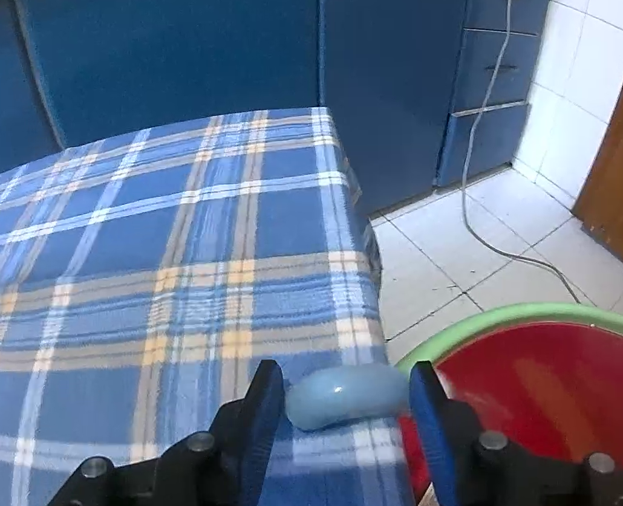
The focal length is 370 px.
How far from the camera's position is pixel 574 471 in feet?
0.19

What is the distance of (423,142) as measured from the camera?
0.90 meters

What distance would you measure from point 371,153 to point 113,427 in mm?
808

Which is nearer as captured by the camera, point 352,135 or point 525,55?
point 352,135

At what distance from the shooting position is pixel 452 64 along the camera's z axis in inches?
30.00

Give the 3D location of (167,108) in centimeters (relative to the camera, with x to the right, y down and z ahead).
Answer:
(-23.5, -23.3, 53.6)

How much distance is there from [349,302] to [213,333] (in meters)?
0.06

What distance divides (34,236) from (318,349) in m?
0.22

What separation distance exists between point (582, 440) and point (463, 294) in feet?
2.19

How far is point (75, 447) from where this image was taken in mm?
115

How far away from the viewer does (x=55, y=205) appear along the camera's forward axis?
23.4 cm

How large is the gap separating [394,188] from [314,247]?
32.65 inches

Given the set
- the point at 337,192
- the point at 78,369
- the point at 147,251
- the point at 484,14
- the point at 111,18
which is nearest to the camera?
the point at 78,369

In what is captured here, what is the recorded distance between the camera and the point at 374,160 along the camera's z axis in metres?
0.86

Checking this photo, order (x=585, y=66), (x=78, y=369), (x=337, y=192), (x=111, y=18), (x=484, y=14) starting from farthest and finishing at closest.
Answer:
(x=585, y=66), (x=484, y=14), (x=111, y=18), (x=337, y=192), (x=78, y=369)

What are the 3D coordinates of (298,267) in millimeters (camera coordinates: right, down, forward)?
(-6, 7, 174)

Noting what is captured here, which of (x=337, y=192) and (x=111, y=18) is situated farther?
(x=111, y=18)

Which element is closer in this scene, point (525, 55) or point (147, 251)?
point (147, 251)

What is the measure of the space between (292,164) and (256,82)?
0.43 meters

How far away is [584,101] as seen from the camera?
82.5 centimetres

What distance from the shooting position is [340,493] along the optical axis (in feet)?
0.34

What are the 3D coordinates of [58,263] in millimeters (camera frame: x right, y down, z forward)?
(-157, 4, 191)

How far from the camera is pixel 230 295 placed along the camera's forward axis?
16.5 cm
